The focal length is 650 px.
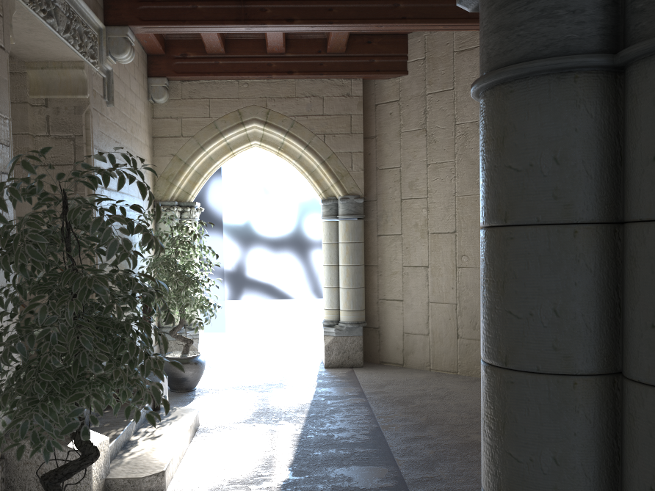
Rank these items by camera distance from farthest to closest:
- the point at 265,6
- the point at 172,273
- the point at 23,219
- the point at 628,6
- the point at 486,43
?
the point at 172,273 → the point at 265,6 → the point at 23,219 → the point at 486,43 → the point at 628,6

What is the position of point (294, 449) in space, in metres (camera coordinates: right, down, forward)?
(-0.20, 1.27, 3.97)

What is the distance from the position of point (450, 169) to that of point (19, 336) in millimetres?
4758

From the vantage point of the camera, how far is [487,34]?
1.09 metres

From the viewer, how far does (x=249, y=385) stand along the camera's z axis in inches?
230

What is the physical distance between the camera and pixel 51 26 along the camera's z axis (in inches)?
149

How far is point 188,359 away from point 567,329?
16.1ft

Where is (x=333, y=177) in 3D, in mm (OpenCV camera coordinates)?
(62, -691, 6655)

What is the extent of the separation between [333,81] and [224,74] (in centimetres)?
109

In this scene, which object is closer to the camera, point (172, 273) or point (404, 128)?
point (172, 273)

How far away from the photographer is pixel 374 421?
459 centimetres

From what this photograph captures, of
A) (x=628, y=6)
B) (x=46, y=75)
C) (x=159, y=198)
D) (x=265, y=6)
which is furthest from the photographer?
(x=159, y=198)

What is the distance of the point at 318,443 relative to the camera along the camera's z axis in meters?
4.09

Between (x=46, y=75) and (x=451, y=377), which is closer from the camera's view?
(x=46, y=75)

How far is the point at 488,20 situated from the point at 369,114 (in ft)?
19.3

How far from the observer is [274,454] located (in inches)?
153

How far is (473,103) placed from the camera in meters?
6.09

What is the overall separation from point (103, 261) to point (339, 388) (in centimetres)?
229

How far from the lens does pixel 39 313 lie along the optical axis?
6.53 feet

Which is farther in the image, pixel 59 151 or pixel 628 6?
pixel 59 151

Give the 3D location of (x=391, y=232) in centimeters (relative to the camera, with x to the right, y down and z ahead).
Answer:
(65, -13, 672)

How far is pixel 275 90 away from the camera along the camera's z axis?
6.63m

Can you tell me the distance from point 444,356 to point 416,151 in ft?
6.66
